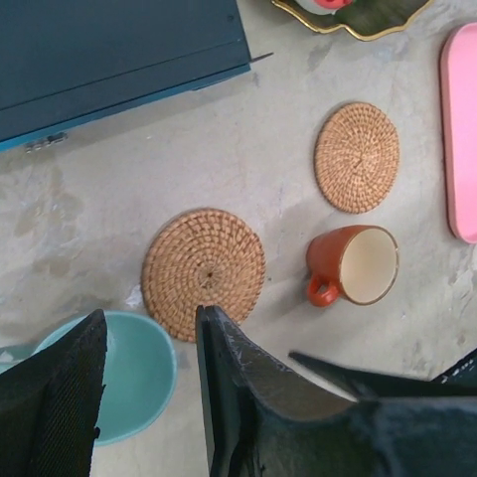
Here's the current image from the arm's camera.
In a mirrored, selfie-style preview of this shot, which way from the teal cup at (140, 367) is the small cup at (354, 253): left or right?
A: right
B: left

B

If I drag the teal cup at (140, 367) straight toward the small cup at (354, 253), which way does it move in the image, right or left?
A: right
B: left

A

